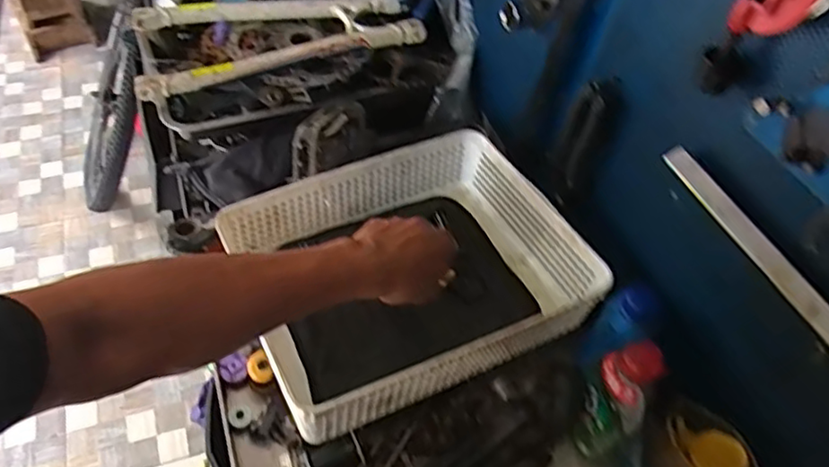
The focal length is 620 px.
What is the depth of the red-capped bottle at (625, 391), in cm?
57.7
